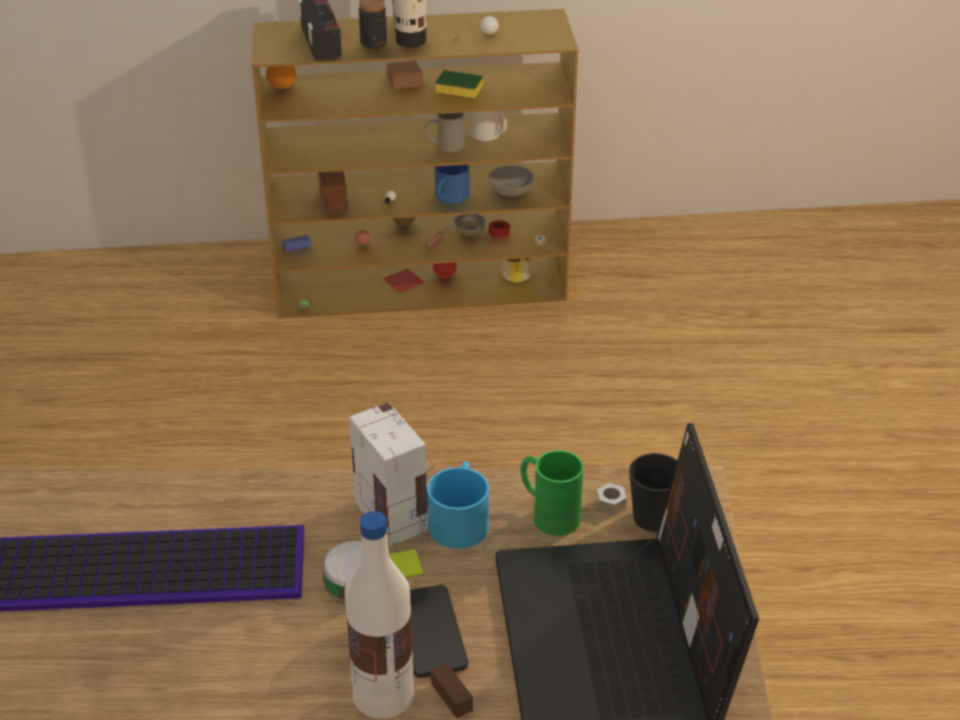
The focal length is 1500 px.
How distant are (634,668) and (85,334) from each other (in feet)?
8.071

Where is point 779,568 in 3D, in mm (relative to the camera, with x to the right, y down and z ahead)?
(658, 458, 3303)

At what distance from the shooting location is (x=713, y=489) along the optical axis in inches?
73.03

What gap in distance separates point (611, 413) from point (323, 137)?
1.031m

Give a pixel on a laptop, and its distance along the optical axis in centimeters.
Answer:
(633,615), 196.5 centimeters

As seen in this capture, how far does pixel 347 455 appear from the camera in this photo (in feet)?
11.798

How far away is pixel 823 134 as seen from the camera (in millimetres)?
4314

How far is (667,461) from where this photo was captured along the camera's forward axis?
6.888 feet

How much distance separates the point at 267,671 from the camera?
190.7cm

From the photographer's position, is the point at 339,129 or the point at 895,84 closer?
the point at 339,129

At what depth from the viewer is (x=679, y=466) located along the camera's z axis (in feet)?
6.501

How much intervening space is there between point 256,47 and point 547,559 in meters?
2.001

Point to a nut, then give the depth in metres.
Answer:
[611, 493], 2.153 metres

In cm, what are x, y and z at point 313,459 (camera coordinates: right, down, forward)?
(-39.7, 23.7, 358.5)

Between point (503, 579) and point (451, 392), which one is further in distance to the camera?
point (451, 392)

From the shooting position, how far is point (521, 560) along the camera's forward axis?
204.4 cm

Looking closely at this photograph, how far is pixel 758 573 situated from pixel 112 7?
214.6 cm

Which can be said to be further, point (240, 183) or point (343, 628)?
point (240, 183)

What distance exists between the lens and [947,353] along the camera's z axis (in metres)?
3.910
